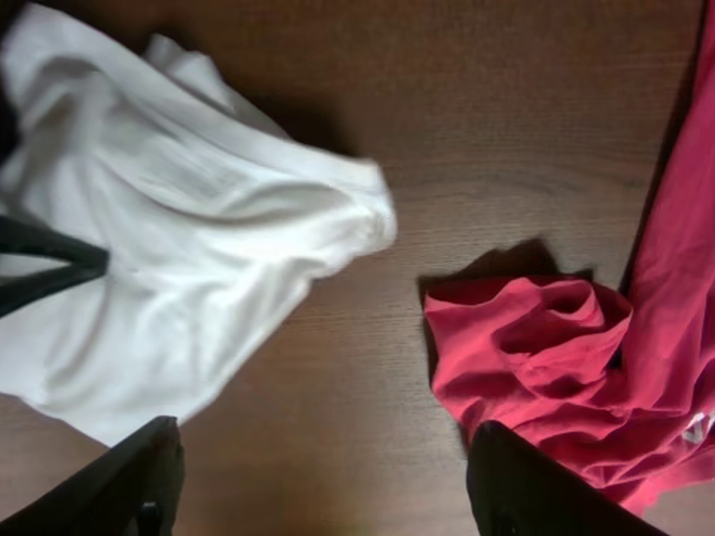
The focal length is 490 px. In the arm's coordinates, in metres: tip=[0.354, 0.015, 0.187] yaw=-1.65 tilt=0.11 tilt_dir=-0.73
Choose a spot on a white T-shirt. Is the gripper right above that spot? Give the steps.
White T-shirt: at (155, 170)
Going straight down, the gripper lands at: (305, 229)
Offset right in the image: about -0.072 m
Offset up in the image: about 0.030 m
Image right, in the arm's axes = (cos(yaw), sin(yaw)) = (cos(-1.65), sin(-1.65)) = (-0.079, -0.997)
Image up, in the arm's axes = (-sin(yaw), cos(yaw)) = (0.997, -0.079)
Move = offset right * image right + offset up * image up = -0.072 * (-0.079, -0.997) + 0.030 * (0.997, -0.079) = (0.036, 0.069) m
New position = tip + move = (0.354, 0.015) + (0.036, 0.069) = (0.390, 0.084) m
Distance to move = sqrt(0.036^2 + 0.069^2) = 0.078 m
Lined up (within 0.02 m)? 0.078 >= 0.02, so no
